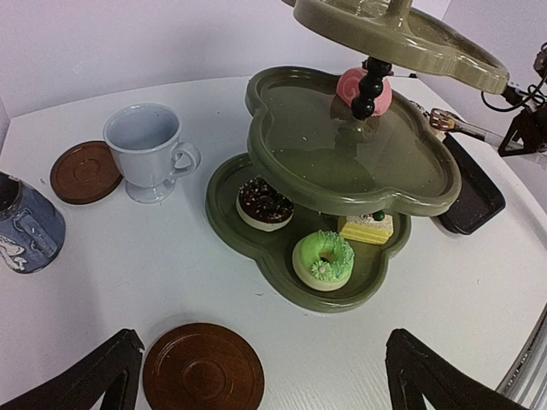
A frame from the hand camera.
If this photo were flipped left to right, which half would the yellow cake @ (373, 228) appear in, right or left?
A: right B: left

B

To set a sponge in the opposite half of the image from the white mug @ (141, 134), should the robot put it in the right or left half?
A: left B: right

B

One person says the white mug @ (141, 134) is left of the yellow cake @ (373, 228) in the camera view; another says right. Which word did the correct person use: right or left?
A: right B: left

B

Cutting away the image from the bottom up, is the yellow cake @ (373, 228) gone before the white mug @ (141, 134)?
A: yes B: no

A

Scanning this photo from top to bottom, which do you reach first, the green doughnut cake @ (323, 256) or the white mug @ (141, 134)?
A: the green doughnut cake B: the white mug

B

